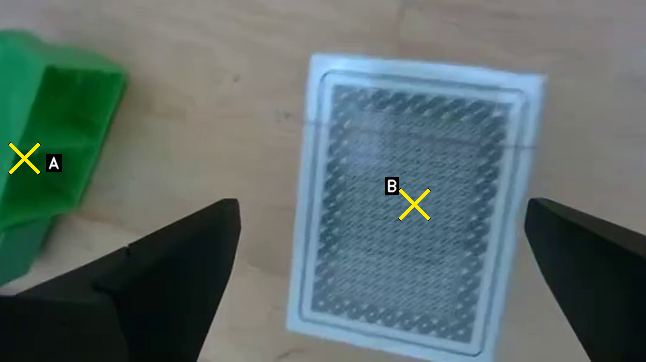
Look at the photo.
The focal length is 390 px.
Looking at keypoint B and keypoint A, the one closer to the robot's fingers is keypoint B.
